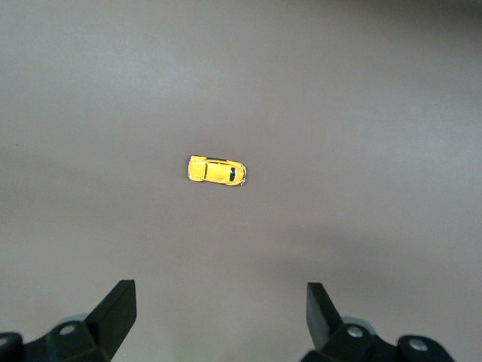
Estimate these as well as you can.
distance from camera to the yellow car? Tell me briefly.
Approximately 21.2 in.
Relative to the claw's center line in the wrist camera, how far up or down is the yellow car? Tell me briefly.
Target offset 1.3 in up.
